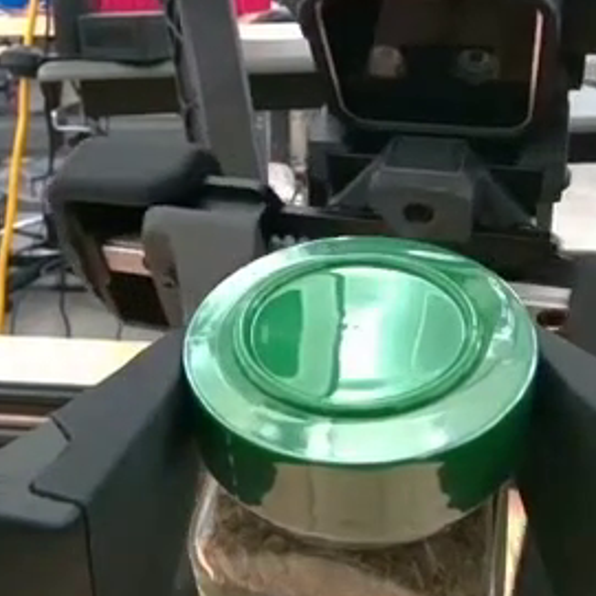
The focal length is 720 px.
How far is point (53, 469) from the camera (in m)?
0.063
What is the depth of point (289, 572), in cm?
9.1
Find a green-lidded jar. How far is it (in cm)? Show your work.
Location: (361, 339)
Opposite edges: (194, 391), (528, 391)
Size in pixels = 528 - 194 = 334 px
Physical size: about 3.9 cm
Distance = focal length * physical size / size in pixels = 720 * 3.9 / 334 = 8.4 cm
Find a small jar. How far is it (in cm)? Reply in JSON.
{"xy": [278, 579], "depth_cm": 9.1}
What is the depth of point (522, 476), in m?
0.093
